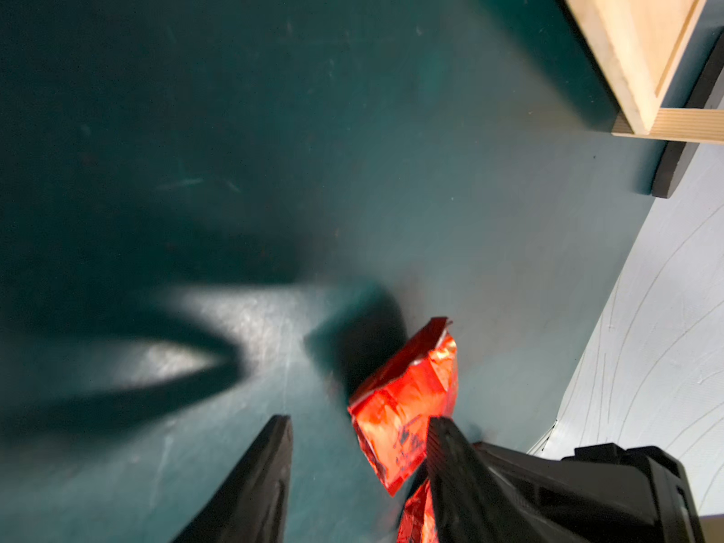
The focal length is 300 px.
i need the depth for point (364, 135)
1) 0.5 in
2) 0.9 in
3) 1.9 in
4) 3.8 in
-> 4) 3.8 in
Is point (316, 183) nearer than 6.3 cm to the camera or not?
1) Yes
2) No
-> 2) No
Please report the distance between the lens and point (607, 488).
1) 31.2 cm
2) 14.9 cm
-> 2) 14.9 cm
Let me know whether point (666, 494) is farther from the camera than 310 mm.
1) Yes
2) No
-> 2) No
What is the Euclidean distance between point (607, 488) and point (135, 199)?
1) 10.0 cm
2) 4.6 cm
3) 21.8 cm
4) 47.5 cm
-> 3) 21.8 cm
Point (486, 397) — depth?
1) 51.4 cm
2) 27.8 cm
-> 2) 27.8 cm
